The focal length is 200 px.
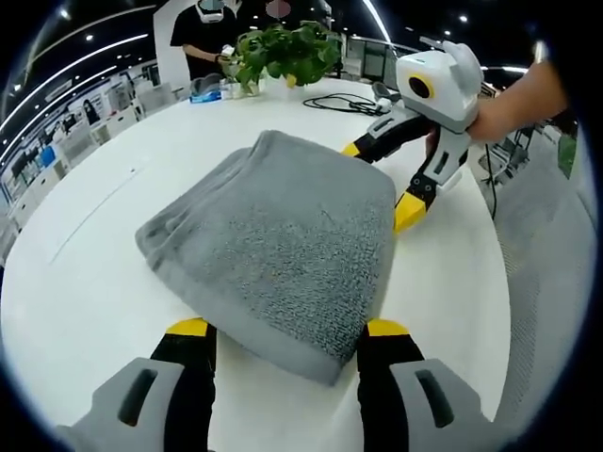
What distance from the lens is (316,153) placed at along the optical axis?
196 mm

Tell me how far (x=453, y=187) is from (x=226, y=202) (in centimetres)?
32.7

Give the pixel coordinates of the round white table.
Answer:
[84,283]

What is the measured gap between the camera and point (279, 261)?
0.123 m

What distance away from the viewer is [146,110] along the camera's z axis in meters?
1.613

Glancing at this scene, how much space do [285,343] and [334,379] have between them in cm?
3.9

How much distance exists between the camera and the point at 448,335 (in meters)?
0.106

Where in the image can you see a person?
(203,33)

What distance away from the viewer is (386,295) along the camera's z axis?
5.33 inches

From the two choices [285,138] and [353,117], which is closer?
[285,138]

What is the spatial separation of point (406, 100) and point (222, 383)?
299 mm

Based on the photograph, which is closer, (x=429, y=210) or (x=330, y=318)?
(x=330, y=318)

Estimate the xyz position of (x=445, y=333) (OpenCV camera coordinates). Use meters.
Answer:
(0.117, 0.083, 0.107)

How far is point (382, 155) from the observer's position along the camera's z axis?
0.215 metres

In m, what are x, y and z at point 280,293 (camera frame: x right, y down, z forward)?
(-0.009, 0.036, 0.108)

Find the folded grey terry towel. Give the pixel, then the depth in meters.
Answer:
(283,250), 0.128 meters

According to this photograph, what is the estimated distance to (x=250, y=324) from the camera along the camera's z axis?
96mm

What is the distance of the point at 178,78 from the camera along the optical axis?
197.9cm

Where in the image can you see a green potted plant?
(287, 51)

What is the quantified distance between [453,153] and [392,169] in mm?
126

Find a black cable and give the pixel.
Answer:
(345,102)

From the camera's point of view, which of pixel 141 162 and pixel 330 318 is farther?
pixel 141 162
